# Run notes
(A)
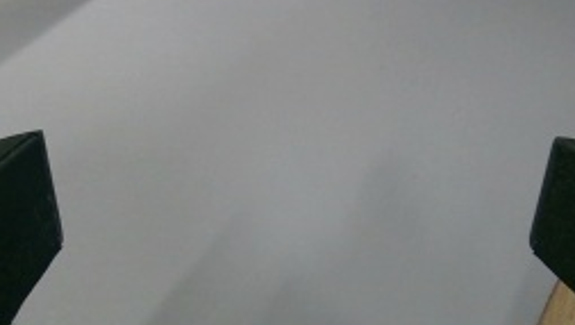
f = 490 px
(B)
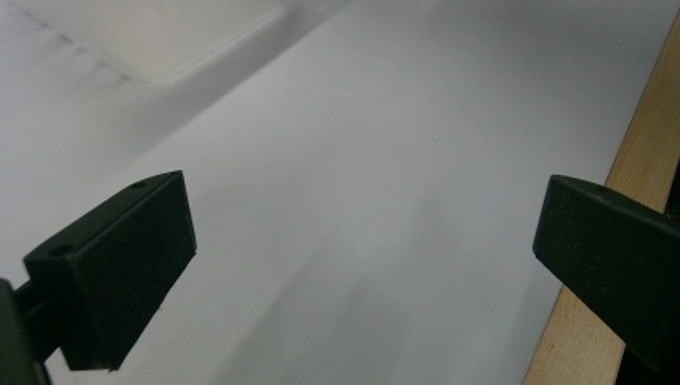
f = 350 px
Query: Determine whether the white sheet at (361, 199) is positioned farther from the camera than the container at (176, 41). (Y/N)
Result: N.
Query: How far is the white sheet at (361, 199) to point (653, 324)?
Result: The distance is about 4.5 inches.
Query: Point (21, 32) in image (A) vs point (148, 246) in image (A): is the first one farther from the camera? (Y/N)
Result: Y.
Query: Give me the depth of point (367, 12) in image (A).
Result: Roughly 7.9 inches from the viewpoint.
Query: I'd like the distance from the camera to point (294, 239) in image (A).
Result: Roughly 5.8 inches.
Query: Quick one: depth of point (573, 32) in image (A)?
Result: Close to 8.0 inches.
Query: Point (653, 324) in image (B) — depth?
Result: That's 2.5 inches.
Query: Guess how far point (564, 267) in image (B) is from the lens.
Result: It's about 3.2 inches away.
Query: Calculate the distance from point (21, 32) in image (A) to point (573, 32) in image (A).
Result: About 8.6 inches apart.
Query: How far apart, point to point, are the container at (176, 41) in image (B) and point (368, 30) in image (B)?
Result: Somewhere around 4.9 inches.
